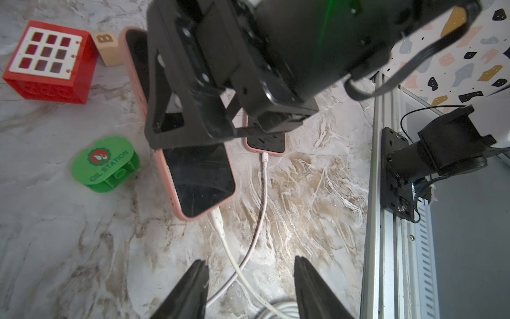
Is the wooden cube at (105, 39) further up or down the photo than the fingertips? Up.
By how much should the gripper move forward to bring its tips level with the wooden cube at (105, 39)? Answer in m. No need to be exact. About 0.25 m.
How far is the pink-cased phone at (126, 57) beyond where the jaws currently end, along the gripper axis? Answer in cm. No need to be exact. About 9 cm.
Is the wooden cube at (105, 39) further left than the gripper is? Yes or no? Yes.
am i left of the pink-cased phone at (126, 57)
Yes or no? No.
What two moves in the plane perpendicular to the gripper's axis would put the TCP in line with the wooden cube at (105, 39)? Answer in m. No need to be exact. Left 0.21 m and up 0.12 m.
